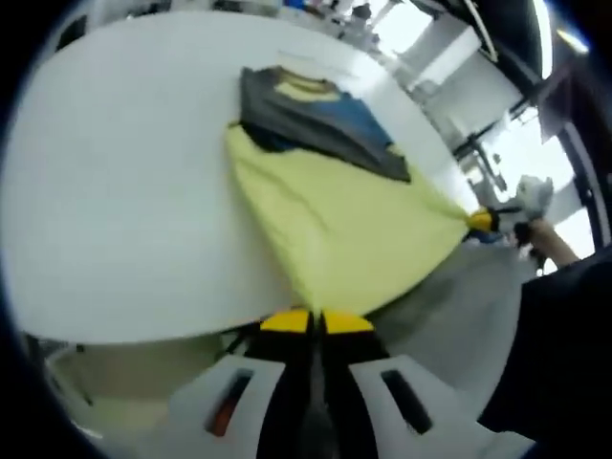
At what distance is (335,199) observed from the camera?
23.4 centimetres

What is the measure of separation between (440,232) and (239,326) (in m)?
0.304

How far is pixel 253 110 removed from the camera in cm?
23.2

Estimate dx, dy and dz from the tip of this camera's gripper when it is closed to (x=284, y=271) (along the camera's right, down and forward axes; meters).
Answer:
(-0.025, -0.007, 0.065)

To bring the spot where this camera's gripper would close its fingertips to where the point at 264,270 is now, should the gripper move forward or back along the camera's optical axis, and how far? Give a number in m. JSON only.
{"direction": "forward", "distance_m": 0.057}

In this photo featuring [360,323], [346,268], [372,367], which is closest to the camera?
[372,367]

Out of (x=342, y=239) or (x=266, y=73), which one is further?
(x=266, y=73)

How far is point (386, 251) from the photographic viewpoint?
0.732 ft

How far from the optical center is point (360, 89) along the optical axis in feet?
1.634

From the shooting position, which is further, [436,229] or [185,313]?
[436,229]

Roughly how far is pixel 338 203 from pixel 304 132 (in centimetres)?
11.7

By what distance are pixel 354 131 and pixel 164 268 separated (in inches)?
13.45

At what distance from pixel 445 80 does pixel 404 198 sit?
5.272 metres

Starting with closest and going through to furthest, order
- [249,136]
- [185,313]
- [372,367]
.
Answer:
[372,367] < [185,313] < [249,136]

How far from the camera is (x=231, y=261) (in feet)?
0.559

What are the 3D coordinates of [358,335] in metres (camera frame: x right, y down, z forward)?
(0.020, 0.051, 0.083)

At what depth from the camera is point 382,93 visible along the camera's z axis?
23.18 inches

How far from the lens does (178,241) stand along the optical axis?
0.153m

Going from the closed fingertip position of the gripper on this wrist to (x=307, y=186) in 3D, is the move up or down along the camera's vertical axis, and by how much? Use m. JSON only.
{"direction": "up", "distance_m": 0.092}

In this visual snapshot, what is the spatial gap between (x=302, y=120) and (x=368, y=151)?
0.119 metres

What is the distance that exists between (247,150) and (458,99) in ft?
17.253

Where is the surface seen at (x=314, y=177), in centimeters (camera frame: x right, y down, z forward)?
(0.0, -5.6, 23.7)

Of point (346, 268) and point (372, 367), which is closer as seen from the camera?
point (372, 367)

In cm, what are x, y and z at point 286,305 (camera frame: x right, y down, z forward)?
(-2.6, 7.5, 17.9)

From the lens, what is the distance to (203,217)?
17.2cm

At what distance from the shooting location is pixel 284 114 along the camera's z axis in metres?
0.265

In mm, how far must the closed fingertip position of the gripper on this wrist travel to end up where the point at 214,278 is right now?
90
